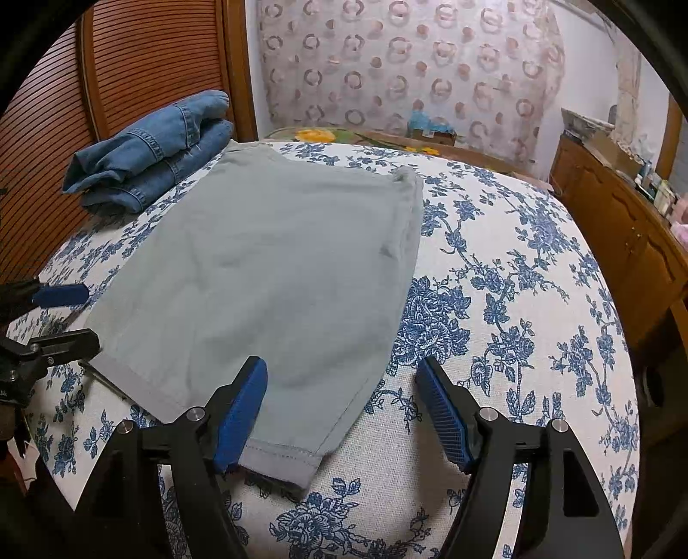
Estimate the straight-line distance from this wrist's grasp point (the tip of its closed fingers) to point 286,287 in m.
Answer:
0.058

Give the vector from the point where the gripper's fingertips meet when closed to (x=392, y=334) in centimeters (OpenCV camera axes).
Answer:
(2.6, -1.6, 0.7)

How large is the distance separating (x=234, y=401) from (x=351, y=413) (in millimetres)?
54

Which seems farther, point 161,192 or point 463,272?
point 161,192

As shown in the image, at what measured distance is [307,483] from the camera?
3.33 inches

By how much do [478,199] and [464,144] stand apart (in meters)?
1.810

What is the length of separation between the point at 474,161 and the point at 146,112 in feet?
4.576

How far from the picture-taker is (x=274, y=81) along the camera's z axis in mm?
1569

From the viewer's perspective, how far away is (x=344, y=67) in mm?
1384

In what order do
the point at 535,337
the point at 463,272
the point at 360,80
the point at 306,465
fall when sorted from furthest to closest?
the point at 360,80 > the point at 463,272 > the point at 535,337 > the point at 306,465

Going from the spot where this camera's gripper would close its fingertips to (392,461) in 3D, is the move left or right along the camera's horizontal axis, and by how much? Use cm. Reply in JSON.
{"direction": "right", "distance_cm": 2.2}

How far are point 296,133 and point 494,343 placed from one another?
132.8 cm

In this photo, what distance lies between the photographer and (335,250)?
0.177m

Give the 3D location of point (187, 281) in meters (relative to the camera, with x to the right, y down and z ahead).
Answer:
(-0.103, -0.009, 0.158)

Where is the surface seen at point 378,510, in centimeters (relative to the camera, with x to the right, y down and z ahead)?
(1.6, 9.0, 8.3)

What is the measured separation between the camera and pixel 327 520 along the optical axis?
0.081m

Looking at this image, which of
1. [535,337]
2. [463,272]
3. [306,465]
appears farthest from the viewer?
[463,272]

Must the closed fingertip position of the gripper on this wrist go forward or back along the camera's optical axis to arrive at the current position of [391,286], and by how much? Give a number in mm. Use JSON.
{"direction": "forward", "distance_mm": 26}

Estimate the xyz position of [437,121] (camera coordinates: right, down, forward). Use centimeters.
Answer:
(68.9, -122.5, 150.9)

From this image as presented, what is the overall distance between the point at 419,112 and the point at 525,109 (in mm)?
800

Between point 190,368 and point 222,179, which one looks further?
point 222,179

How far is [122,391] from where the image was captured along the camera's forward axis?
0.107 meters

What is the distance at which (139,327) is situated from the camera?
0.441 feet

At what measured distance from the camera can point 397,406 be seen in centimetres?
11.6

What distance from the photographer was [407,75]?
1325 mm

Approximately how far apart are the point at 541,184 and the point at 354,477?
1.442 meters

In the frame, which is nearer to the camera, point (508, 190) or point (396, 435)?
point (396, 435)
